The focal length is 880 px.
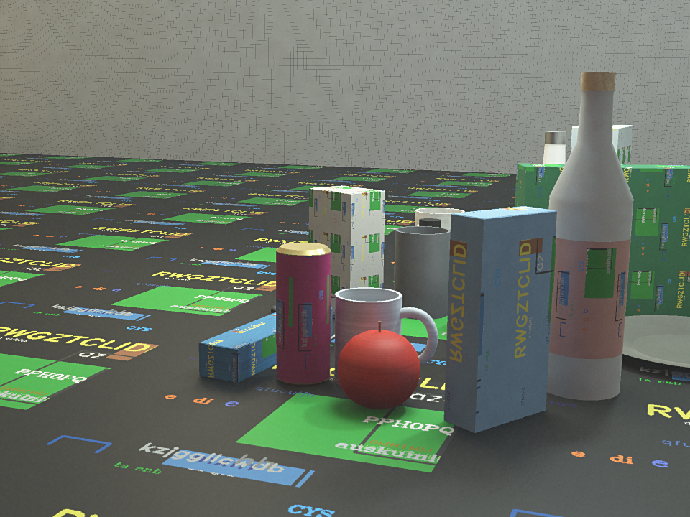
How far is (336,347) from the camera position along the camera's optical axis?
2.829ft

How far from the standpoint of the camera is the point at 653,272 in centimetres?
112.4

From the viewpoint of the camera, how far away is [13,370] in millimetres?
893

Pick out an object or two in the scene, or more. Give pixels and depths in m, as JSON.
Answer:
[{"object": "mug", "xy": [422, 268], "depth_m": 1.106}, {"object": "box", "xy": [350, 233], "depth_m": 1.198}]

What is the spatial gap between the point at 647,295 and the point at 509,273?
1.530 feet

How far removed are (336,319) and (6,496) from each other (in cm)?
34.9

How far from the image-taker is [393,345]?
2.534 feet

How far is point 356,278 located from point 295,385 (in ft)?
1.255

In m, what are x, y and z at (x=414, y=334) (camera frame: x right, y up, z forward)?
(0.082, -0.090, 1.046)

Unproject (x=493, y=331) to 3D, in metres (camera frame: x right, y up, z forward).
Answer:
(0.123, -0.061, 0.735)

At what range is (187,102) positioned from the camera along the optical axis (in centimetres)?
374.1

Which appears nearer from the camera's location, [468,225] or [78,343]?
[468,225]

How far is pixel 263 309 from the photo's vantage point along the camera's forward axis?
45.78 inches

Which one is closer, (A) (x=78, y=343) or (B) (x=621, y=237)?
(B) (x=621, y=237)

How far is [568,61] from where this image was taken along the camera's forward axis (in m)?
3.202

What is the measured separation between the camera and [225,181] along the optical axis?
288.8 cm

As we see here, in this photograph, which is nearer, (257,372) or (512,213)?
(512,213)

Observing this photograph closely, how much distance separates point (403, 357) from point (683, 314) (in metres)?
0.530
